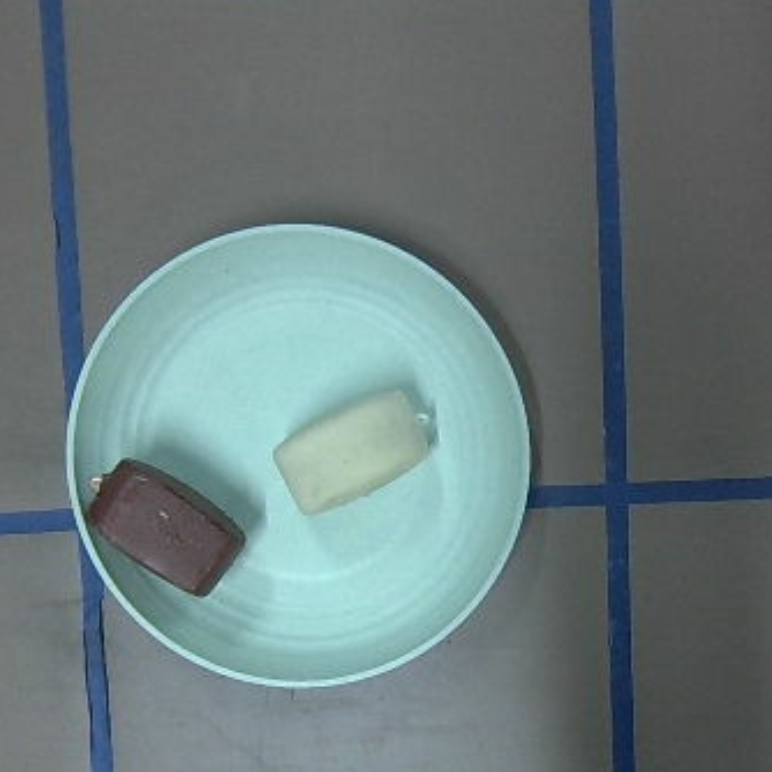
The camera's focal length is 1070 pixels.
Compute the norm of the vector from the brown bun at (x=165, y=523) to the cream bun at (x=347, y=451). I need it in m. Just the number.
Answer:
0.081
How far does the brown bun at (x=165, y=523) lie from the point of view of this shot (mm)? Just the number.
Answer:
445
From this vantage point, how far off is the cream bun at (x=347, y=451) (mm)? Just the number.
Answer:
447
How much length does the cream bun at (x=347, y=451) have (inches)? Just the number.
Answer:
2.8
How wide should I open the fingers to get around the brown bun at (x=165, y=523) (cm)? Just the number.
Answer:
3.8
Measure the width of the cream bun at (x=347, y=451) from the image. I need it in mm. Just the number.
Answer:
36
